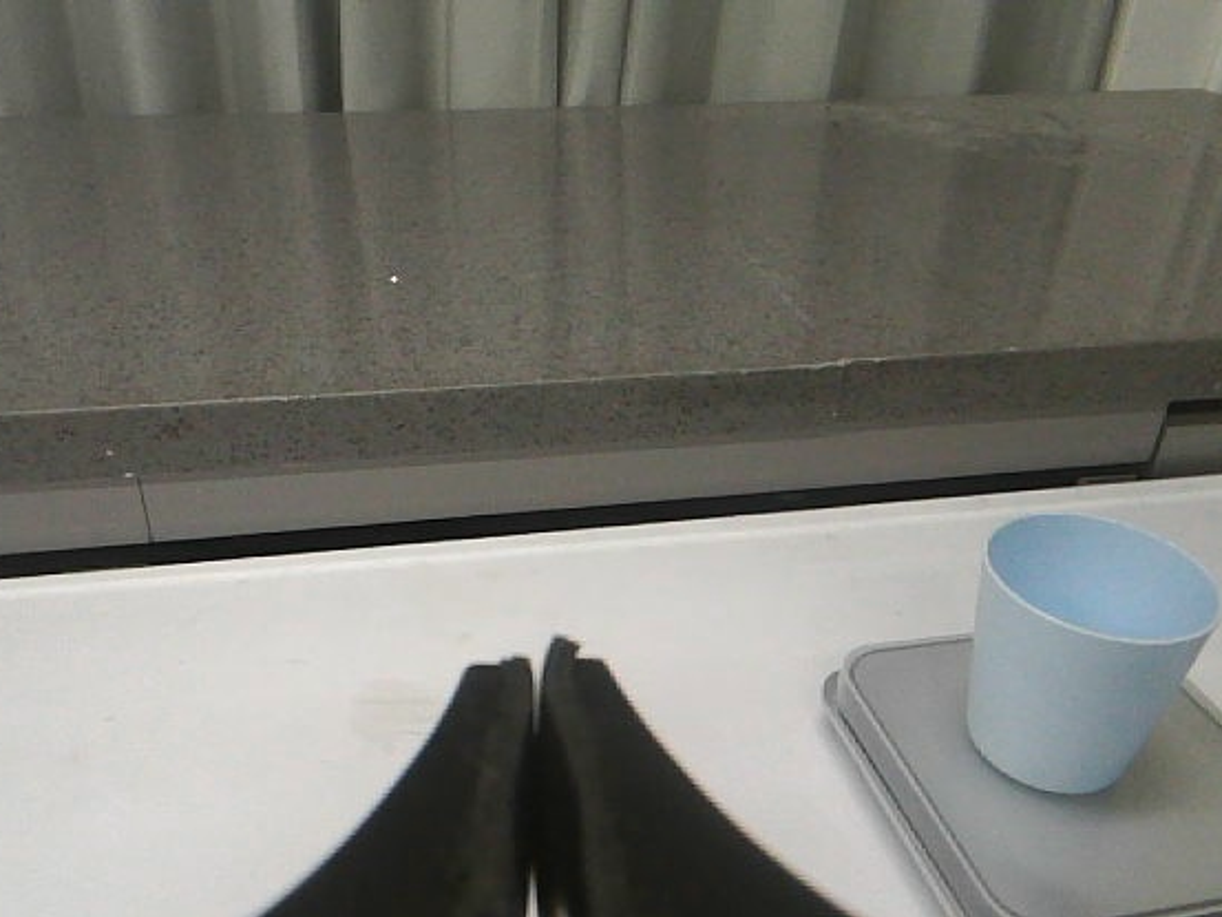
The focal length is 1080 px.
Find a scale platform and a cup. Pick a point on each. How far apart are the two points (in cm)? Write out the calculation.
Scale platform: pixel (1050, 882), depth ≈ 37.2 cm
Cup: pixel (1086, 712), depth ≈ 37.5 cm
Difference across the image ≈ 5.9 cm
Depth difference = 37.5 − 37.2 = 0.3 cm
Distance = √(difference across the image² + depth difference²) = √(5.9² + 0.3²) = 5.9 cm
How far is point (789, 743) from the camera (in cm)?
47.3
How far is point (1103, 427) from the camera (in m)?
0.65
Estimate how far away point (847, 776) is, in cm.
45.7
